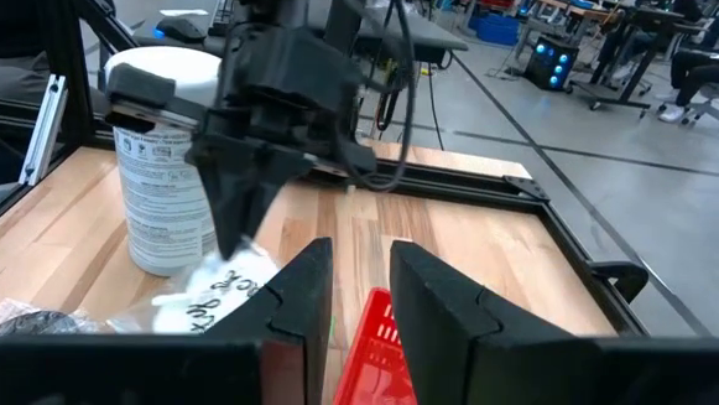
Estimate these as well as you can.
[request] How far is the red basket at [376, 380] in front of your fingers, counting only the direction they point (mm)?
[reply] 183 mm.
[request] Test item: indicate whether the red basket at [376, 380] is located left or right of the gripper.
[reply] Right.
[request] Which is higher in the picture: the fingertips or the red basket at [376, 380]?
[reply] The fingertips.
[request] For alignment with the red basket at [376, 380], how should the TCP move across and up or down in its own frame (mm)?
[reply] 38 mm right and 241 mm down.
